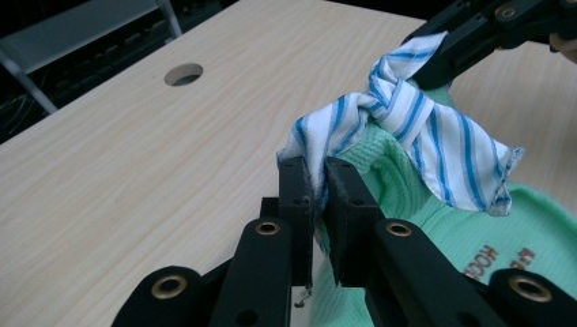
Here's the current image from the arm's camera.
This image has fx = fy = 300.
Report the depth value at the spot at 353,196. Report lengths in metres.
0.076 m

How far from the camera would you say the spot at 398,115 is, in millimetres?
106 mm

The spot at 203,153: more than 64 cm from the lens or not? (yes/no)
no

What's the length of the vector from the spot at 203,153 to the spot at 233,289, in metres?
0.243 m

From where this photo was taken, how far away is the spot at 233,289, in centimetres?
5.1 cm

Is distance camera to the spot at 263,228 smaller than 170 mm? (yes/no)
yes

